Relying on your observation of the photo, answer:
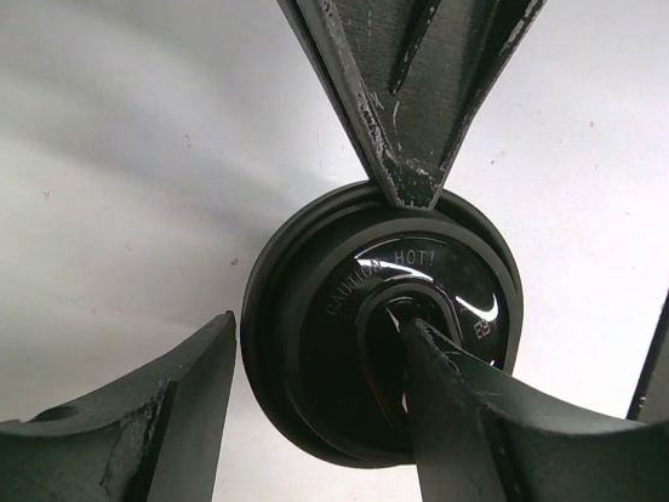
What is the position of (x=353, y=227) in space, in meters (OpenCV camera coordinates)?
(0.005, -0.006, 0.129)

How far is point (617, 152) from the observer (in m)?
0.273

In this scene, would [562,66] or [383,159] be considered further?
[562,66]

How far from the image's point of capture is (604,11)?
26.7 cm

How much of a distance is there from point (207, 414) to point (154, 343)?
12.0 centimetres

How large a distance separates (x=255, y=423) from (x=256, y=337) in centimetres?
11.6

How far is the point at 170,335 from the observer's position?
22.1 centimetres

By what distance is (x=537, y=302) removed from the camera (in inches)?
10.43

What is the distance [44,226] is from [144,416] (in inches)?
6.71

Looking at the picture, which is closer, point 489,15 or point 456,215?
point 489,15

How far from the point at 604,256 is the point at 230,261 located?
0.688 feet

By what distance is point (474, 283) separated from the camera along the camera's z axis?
136 mm

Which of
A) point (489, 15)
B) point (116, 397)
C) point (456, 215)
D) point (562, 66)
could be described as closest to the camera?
point (116, 397)

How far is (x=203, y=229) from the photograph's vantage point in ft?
0.731

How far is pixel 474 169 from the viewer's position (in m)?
0.253

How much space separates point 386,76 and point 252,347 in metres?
0.081

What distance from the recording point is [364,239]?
12.7 centimetres

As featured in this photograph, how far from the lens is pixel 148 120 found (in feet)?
0.707

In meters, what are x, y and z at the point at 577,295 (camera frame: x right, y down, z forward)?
(0.138, 0.025, 0.271)

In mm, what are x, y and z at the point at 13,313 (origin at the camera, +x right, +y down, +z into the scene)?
(-144, 28, 205)

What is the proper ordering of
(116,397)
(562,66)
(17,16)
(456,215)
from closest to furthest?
(116,397) < (456,215) < (17,16) < (562,66)

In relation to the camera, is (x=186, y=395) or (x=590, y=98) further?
(x=590, y=98)

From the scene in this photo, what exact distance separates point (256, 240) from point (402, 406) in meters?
0.121
